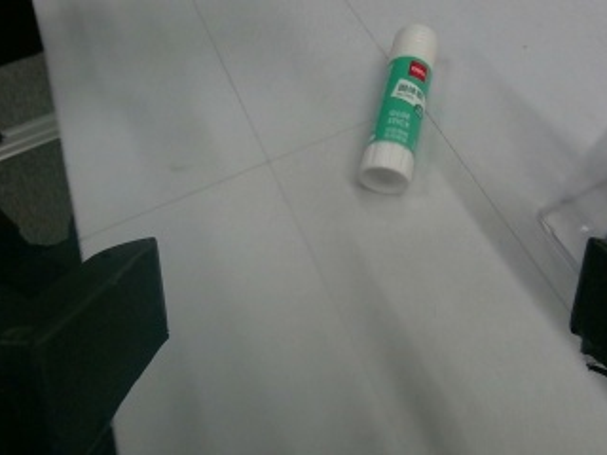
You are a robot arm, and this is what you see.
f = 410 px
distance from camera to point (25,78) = 1139 millimetres
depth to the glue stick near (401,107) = 200 millimetres
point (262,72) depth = 253 millimetres
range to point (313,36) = 262 millimetres
